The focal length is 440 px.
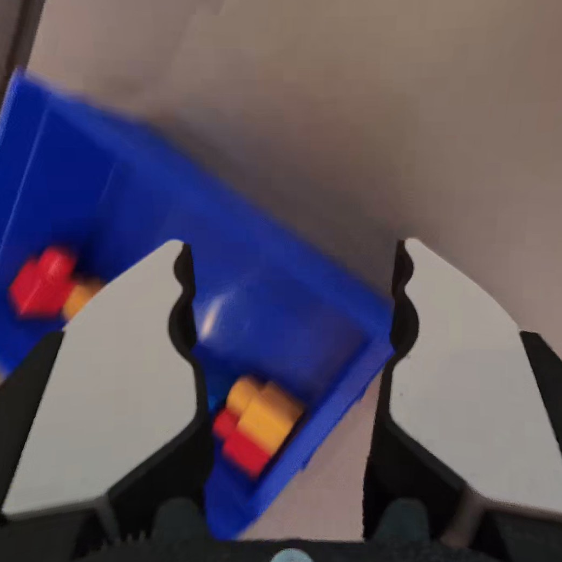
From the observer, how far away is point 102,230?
40.8 centimetres

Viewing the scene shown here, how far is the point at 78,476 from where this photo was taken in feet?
0.214

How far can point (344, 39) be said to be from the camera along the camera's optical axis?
294 millimetres

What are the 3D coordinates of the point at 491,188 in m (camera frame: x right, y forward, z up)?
(0.137, 0.277, 0.061)

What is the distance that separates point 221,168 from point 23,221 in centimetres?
16.1

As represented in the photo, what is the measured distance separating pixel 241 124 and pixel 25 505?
0.313 metres

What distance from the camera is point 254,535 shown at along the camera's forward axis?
416mm

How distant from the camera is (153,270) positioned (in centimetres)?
11.1

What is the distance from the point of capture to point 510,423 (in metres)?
0.070

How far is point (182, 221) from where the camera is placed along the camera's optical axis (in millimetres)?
372

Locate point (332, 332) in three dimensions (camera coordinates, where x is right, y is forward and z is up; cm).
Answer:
(4.1, 34.0, -3.9)

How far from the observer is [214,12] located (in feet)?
1.069

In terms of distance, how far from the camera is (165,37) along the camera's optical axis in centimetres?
34.6

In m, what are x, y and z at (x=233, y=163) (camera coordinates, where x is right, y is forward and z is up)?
(-0.037, 0.345, 0.094)
